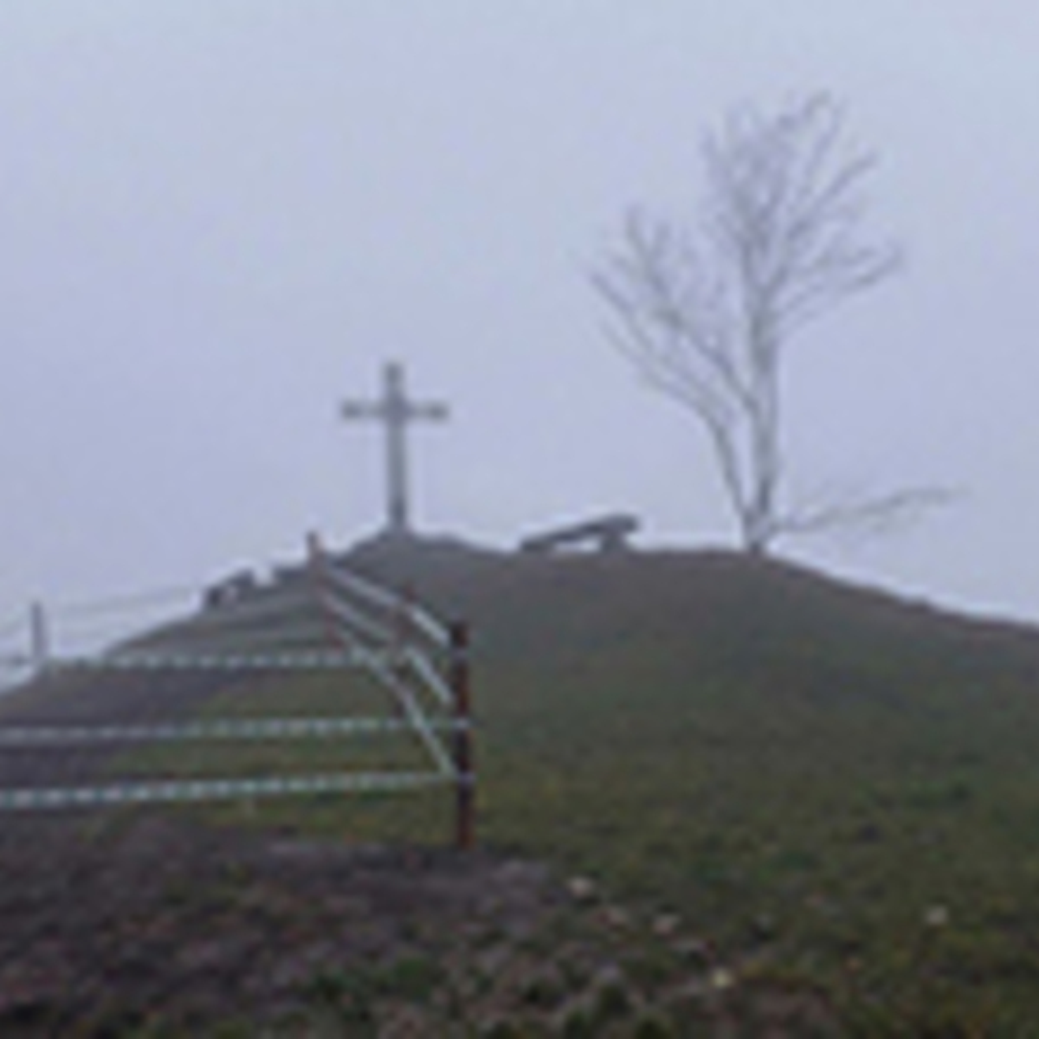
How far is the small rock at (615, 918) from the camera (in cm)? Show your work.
Edge pixels: (600, 911), (630, 922)
True size ≈ 12.6 cm
Apparent size = sqrt((630 - 600)^2 + (922 - 911)^2) = 32 px
Focal length ≈ 1730 px
Depth = focal length * true size / apparent size = 1730 * 12.6 / 32 = 681.2 cm
